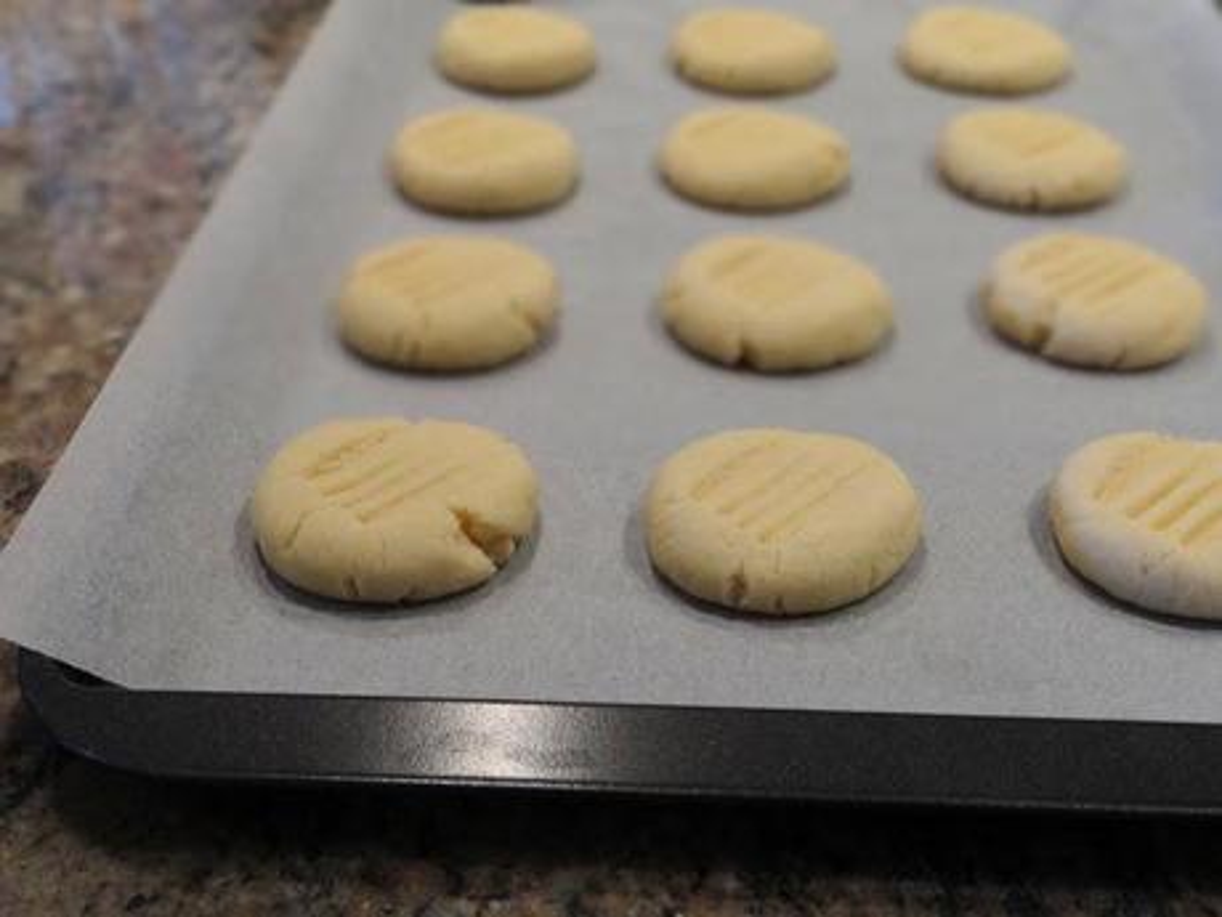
- longest side of the pale yellow cookie at pixel 394,509: 1.9 inches
- the pale yellow cookie at pixel 394,509 depth (from camera): 14.5 inches
